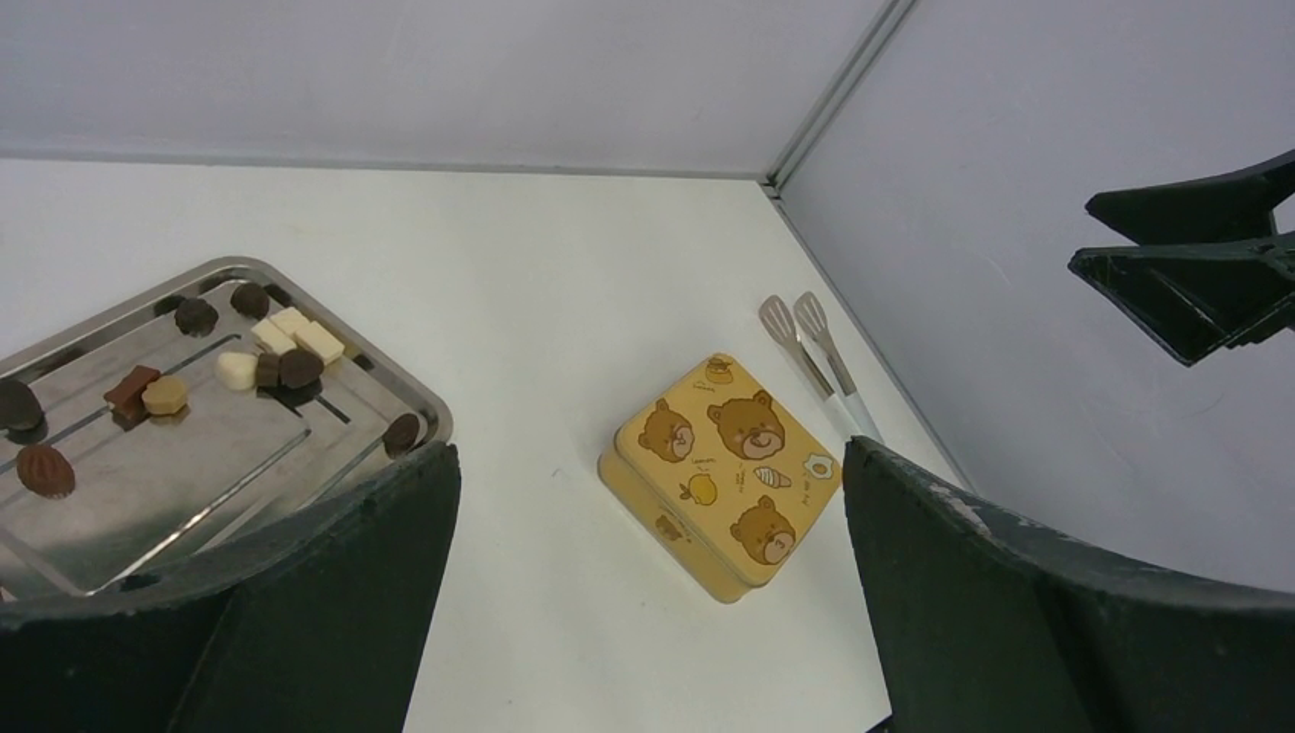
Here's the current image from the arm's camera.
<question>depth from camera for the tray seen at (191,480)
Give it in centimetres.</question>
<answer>About 46.8 centimetres.</answer>
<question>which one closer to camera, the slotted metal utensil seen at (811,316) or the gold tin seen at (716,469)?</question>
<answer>The gold tin.</answer>
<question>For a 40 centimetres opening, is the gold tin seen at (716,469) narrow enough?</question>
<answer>Yep.</answer>
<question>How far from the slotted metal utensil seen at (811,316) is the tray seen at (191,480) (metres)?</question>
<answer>About 0.696 metres.</answer>
